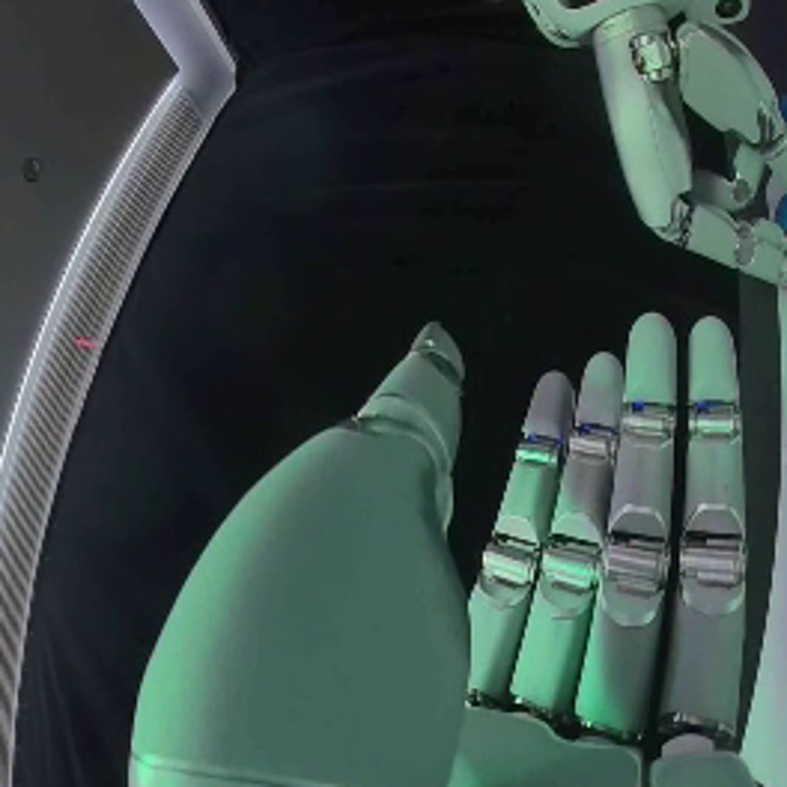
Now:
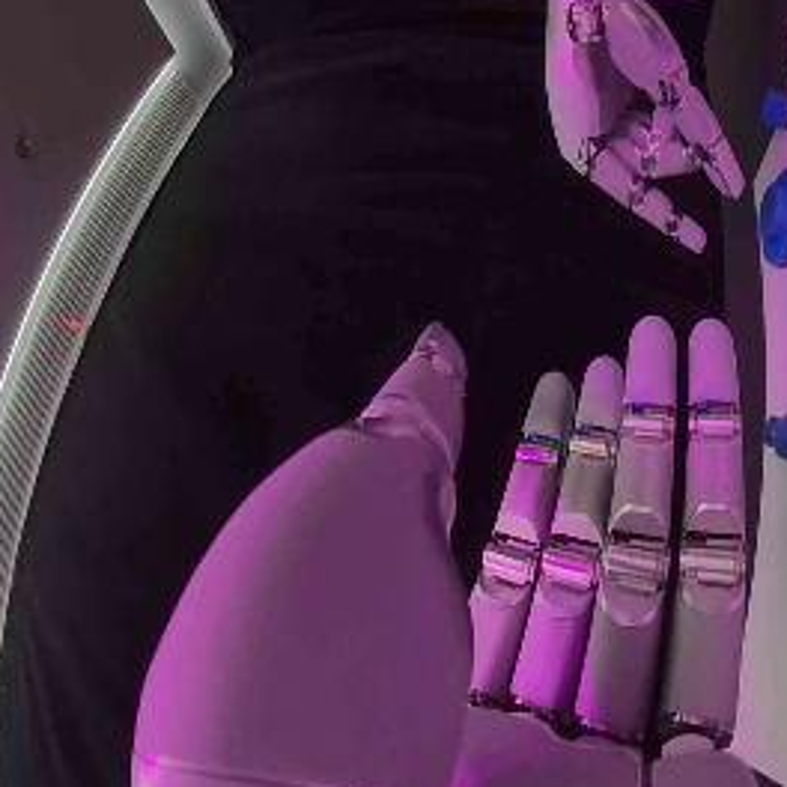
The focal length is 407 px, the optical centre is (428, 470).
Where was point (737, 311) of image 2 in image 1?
[750, 325]
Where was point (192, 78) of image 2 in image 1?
[196, 95]
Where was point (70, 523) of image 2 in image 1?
[87, 540]
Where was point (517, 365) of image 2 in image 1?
[521, 369]
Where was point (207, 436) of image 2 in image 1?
[221, 454]
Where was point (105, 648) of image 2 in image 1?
[125, 664]
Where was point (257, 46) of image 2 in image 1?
[260, 60]
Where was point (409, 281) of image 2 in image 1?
[420, 293]
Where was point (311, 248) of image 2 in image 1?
[320, 263]
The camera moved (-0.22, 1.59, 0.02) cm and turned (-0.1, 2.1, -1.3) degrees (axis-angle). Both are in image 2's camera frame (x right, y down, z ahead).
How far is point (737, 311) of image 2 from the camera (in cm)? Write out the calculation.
In image 1: (750, 325)
Lens distortion: too large to triangulate
Depth ≈ 26.6 cm
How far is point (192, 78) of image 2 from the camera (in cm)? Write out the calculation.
In image 1: (196, 95)
Lens distortion: too large to triangulate
Depth ≈ 96.0 cm
